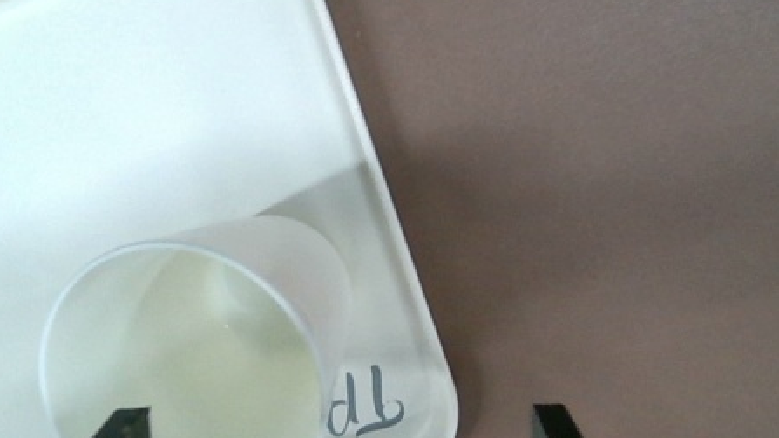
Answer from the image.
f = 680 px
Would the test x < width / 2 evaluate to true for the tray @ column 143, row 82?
yes

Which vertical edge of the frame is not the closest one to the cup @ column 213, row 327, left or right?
right

